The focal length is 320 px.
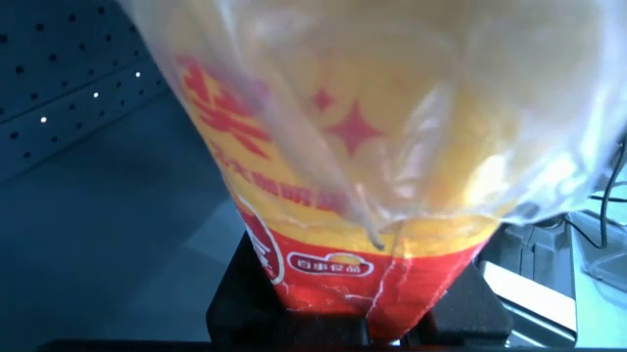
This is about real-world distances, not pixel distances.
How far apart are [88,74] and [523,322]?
554 mm

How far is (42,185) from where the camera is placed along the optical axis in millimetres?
273

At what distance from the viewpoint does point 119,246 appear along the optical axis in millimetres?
262

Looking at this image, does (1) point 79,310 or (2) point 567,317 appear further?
(2) point 567,317

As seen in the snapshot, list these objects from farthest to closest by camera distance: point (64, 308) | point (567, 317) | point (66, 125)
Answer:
point (567, 317)
point (66, 125)
point (64, 308)

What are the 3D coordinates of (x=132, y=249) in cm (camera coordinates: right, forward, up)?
(-15.0, 26.4, -5.9)

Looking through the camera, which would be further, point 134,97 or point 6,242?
point 134,97

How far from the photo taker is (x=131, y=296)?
24.3 centimetres

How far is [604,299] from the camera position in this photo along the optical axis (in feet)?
3.769

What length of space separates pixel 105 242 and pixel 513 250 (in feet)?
1.699

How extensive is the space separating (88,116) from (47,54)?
72 millimetres

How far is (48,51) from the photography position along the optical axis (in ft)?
0.800

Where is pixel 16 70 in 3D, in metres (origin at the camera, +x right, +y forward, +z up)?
(-0.219, 0.233, 0.080)

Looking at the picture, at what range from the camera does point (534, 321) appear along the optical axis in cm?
39.7

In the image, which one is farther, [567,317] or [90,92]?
[567,317]

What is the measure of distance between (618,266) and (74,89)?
167.6 centimetres

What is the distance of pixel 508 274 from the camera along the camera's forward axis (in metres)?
0.435

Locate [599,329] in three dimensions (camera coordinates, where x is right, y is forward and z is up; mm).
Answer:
(948, 1051, -499)

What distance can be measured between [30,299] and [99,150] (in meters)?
0.145

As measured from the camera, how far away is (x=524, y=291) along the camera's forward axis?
0.418 m

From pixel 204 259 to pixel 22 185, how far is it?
166 mm

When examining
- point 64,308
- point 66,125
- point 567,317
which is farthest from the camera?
point 567,317

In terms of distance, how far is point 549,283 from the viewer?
432mm
